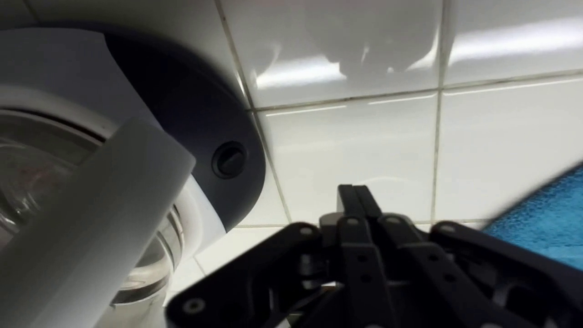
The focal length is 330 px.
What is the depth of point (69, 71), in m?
0.163
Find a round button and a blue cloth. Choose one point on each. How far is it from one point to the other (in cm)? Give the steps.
Round button: at (229, 159), depth ≈ 20.2 cm
Blue cloth: at (546, 223), depth ≈ 22.2 cm
Offset in the image plane ≈ 21.2 cm
Depth offset = 22.2 − 20.2 = 2.0 cm
Distance = √(offset in the image plane² + depth offset²) = √(21.2² + 2.0²) = 21.3 cm
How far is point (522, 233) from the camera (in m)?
0.227
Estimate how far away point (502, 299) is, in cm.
10.1
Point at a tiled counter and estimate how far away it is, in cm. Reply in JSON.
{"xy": [351, 140], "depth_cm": 21.9}
